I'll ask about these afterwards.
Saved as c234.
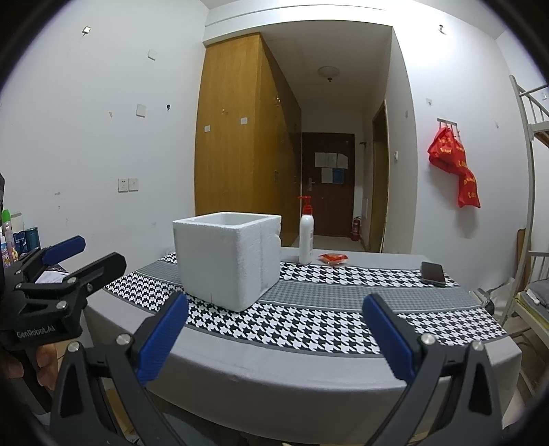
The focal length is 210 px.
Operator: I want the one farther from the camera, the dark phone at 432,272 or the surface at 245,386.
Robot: the dark phone at 432,272
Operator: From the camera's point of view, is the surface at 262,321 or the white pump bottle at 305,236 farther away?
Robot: the white pump bottle at 305,236
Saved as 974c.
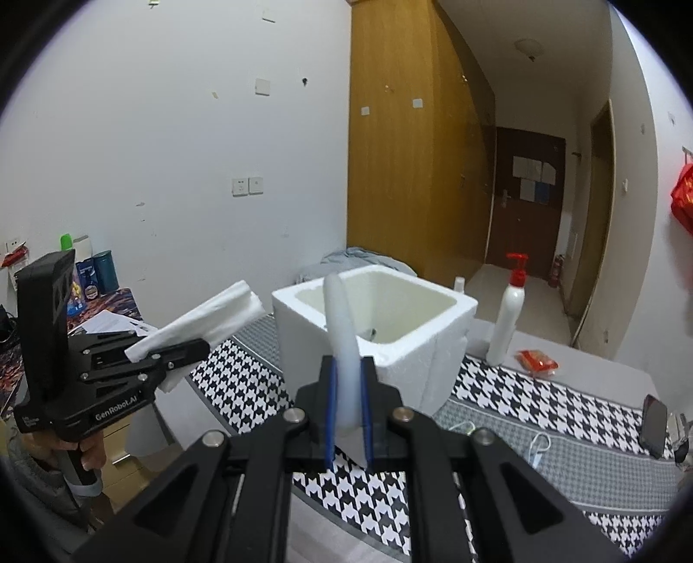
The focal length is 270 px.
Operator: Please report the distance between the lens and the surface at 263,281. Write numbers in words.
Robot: fifty-four inches
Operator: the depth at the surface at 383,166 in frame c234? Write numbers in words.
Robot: one hundred inches
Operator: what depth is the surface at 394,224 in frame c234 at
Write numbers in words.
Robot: seventy inches
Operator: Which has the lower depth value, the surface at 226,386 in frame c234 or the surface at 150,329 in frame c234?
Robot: the surface at 150,329 in frame c234
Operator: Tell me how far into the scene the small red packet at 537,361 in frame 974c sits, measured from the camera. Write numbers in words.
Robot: fifteen inches
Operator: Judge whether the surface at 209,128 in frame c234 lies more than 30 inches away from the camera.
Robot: yes
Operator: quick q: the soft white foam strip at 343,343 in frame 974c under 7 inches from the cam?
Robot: yes
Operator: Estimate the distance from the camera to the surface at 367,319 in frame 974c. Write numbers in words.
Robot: sixteen inches
